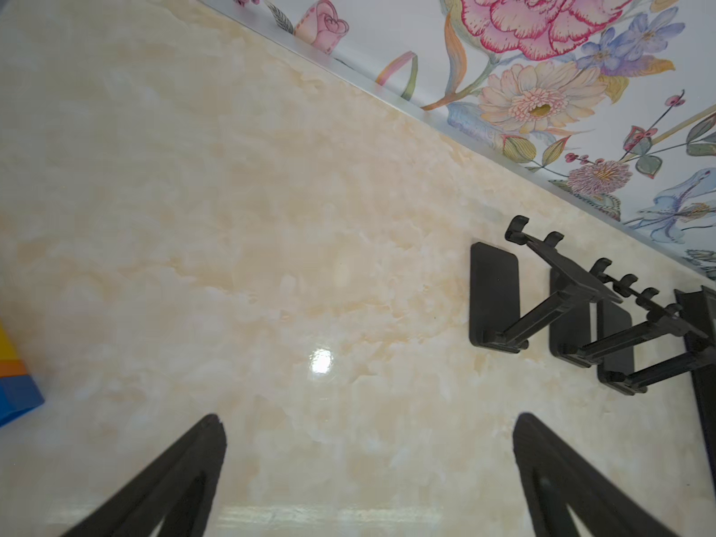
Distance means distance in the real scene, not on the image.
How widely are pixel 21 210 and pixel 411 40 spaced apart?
1.205 ft

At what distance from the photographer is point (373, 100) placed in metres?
0.35

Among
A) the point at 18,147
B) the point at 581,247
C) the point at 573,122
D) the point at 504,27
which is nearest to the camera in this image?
the point at 18,147

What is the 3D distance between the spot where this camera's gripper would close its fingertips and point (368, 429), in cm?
18.8

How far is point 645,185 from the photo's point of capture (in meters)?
0.45

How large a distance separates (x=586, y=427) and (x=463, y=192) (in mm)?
313

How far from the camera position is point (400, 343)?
0.29 metres

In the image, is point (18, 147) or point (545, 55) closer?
point (18, 147)

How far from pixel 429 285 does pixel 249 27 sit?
321 millimetres

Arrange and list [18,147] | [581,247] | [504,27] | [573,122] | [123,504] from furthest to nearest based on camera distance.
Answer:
[581,247]
[573,122]
[504,27]
[18,147]
[123,504]

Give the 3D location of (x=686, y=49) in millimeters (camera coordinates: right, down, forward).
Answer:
(326, -203, 279)

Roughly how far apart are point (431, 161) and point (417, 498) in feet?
1.08

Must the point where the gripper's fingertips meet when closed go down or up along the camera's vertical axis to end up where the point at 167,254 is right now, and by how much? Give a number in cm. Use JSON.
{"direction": "up", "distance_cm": 5.9}

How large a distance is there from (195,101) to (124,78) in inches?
2.05

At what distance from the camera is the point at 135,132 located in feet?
0.81

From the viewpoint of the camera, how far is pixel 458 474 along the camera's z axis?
0.941 ft

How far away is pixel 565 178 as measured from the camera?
46.9cm

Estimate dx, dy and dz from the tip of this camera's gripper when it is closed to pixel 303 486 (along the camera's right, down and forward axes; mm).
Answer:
(-45, 108, 140)

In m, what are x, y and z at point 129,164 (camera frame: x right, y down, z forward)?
(-0.177, -0.076, 0.240)

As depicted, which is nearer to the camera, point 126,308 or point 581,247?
point 126,308

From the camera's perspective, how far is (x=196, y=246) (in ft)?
0.81

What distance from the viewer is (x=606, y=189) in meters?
0.48

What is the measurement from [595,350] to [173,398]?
43.0 cm

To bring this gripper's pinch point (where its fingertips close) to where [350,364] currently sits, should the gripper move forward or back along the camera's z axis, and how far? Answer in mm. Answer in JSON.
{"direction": "forward", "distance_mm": 175}

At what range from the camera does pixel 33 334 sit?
20.0 centimetres

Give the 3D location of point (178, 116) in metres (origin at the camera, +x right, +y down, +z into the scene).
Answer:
(-0.153, -0.123, 0.262)

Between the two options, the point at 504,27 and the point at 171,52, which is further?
the point at 504,27
